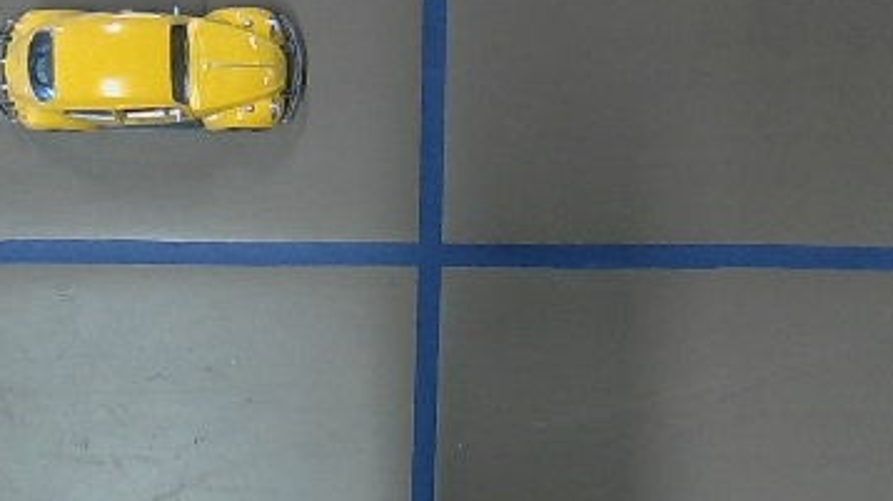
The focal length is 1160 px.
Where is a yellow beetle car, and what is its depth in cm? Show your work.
Location: (71, 68)
Endpoints: (146, 14), (148, 126)
Size in the image = sqrt((148 - 146)^2 + (126 - 14)^2) = 112 px
Real size ≈ 4.3 cm
Distance = focal length * real size / size in the image = 1160 * 4.3 / 112 = 44.5 cm
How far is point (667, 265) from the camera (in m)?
0.499
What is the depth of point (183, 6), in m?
0.486
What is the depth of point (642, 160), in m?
0.492
